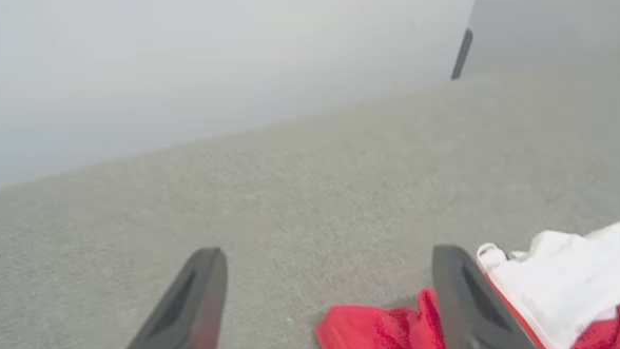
Estimate depth: the spot at x=267, y=248. Give it in centimetres. Reply in plain English. Answer: Roughly 36.6 cm.
Next: depth of the spot at x=155, y=134 minus depth of the spot at x=112, y=294. Give it in centimetres. Reply in plain English. Answer: Looks like 31.3 cm.
What's the depth of the spot at x=61, y=332 in this frame? Give it in centimetres. Reply in plain English. Answer: I'd say 31.6 cm.
